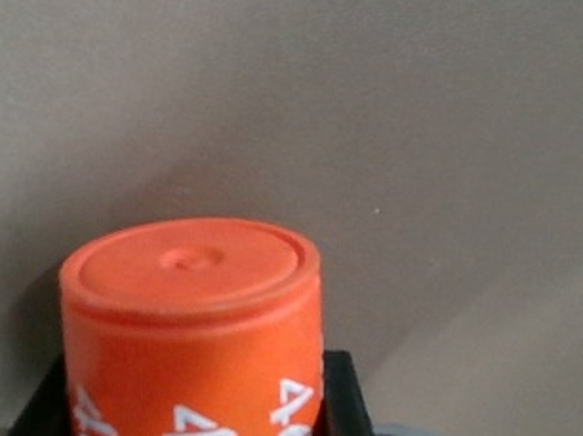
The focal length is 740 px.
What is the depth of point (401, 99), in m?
0.16
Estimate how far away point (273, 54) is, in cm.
15.0
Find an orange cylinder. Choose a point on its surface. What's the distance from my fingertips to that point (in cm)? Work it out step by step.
Where the fingertips would meet: at (205, 389), depth: about 16.4 cm
Orange cylinder: at (193, 317), depth: about 11.3 cm
Forward = object depth - fingertip depth = 11.3 - 16.4 = -5.1 cm
Right of the fingertips: about 0.1 cm
Down from the fingertips: about -3.1 cm
Distance = sqrt(forward^2 + right^2 + down^2) = sqrt((-5.1)^2 + 0.1^2 + (-3.1)^2) = 6.0 cm
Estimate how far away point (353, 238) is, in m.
0.16
